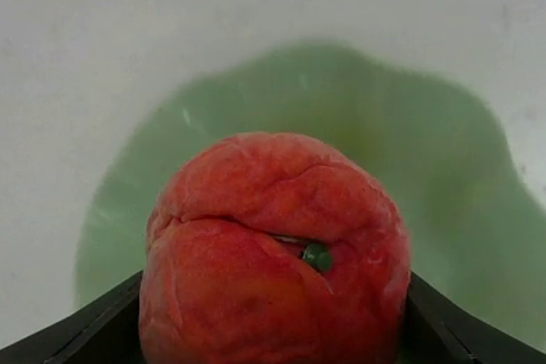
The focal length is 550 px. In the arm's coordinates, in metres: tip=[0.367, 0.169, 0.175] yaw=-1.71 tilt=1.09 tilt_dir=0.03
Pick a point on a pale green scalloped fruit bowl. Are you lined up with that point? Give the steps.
Pale green scalloped fruit bowl: at (499, 219)
Where the gripper would land if lowered vertically: (273, 280)
Offset right in the image ≈ 0.063 m
Offset up in the image ≈ 0.029 m
Image right, in the arm's axes = (cos(yaw), sin(yaw)) = (cos(-1.71), sin(-1.71)) = (-0.139, -0.990)
Image up, in the arm's axes = (-sin(yaw), cos(yaw)) = (0.990, -0.139)
Move = offset right × image right + offset up × image up = 0.063 × (-0.139, -0.990) + 0.029 × (0.990, -0.139) = (0.020, -0.066) m
Goal = tip + move = (0.367, 0.169) + (0.020, -0.066) = (0.387, 0.103) m
Length of the move = √(0.020² + (-0.066)²) = 0.069 m
Lined up (within 0.02 m)? 0.069 ≥ 0.02, so no
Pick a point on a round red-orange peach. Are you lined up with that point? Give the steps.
Round red-orange peach: at (276, 275)
Where the gripper would land if lowered vertically: (273, 280)
Offset right in the image ≈ 0.017 m
Offset up in the image ≈ -0.003 m
Image right, in the arm's axes = (cos(yaw), sin(yaw)) = (cos(-1.71), sin(-1.71)) = (-0.139, -0.990)
Image up, in the arm's axes = (-sin(yaw), cos(yaw)) = (0.990, -0.139)
Move = offset right × image right + offset up × image up = 0.017 × (-0.139, -0.990) + (-0.003) × (0.990, -0.139) = (-0.005, -0.016) m
Goal = tip + move = (0.367, 0.169) + (-0.005, -0.016) = (0.362, 0.153) m
Length of the move = √((-0.005)² + (-0.016)²) = 0.017 m
Lined up (within 0.02 m)? 0.017 < 0.02, so yes
